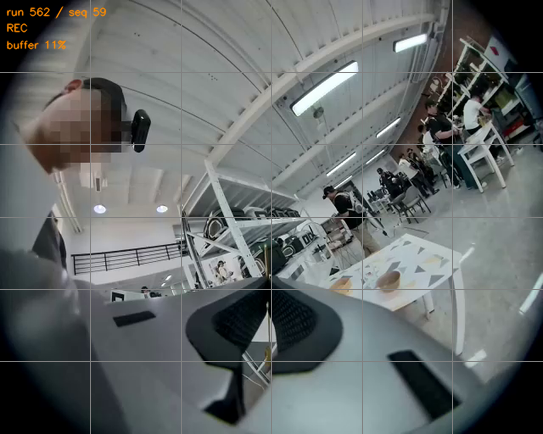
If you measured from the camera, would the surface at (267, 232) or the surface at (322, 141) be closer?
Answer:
the surface at (267, 232)
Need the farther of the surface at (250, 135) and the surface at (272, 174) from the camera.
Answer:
the surface at (272, 174)
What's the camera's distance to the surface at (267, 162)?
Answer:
2.7m
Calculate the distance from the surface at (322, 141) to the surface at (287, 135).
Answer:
1.1m
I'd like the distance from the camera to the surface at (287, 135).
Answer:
2.3m
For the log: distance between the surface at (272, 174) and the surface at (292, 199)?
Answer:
1.3m
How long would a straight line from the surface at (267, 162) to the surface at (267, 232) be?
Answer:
1.8m
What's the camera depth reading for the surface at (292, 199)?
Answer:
2.3m
